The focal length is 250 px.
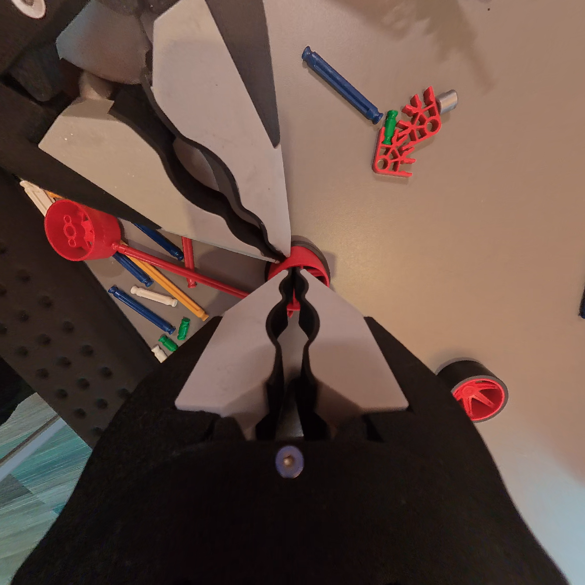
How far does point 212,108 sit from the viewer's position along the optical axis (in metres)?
0.075

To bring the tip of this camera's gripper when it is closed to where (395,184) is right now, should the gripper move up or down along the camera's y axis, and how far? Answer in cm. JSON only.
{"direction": "up", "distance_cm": 5.4}

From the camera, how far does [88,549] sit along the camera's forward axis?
3.9 cm

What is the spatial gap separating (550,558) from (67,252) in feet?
0.779

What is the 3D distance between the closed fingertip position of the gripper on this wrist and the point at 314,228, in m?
0.035

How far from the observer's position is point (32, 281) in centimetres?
16.9

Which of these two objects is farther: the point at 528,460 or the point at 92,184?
the point at 528,460

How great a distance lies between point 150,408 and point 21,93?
0.089 m

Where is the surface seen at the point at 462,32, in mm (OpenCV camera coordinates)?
(91, -139, 131)

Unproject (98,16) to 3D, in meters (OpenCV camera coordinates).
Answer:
(-0.053, -0.076, 0.067)

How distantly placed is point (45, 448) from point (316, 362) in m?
2.512

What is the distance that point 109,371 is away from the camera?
0.189 metres

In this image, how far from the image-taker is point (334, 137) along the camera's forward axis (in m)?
0.150

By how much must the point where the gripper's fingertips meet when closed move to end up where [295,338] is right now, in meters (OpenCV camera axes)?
(0.002, 0.051, 0.041)

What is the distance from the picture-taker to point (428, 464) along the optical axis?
0.162 ft

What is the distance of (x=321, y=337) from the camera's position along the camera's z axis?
0.085 meters

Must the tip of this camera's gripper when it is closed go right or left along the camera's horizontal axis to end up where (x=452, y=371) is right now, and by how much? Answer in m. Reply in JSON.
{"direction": "right", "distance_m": 0.121}

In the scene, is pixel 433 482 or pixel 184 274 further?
pixel 184 274

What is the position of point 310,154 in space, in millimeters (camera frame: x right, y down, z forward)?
(11, -86, 154)

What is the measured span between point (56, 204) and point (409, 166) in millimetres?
221

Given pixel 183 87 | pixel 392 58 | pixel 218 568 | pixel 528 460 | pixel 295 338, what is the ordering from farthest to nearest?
pixel 528 460 → pixel 295 338 → pixel 392 58 → pixel 183 87 → pixel 218 568

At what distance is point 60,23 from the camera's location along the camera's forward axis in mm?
58

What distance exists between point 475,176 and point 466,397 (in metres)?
0.160

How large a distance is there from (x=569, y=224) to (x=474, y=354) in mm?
104

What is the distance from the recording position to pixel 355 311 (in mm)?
97

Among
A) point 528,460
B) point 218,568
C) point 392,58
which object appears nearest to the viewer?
point 218,568

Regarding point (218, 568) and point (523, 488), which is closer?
point (218, 568)
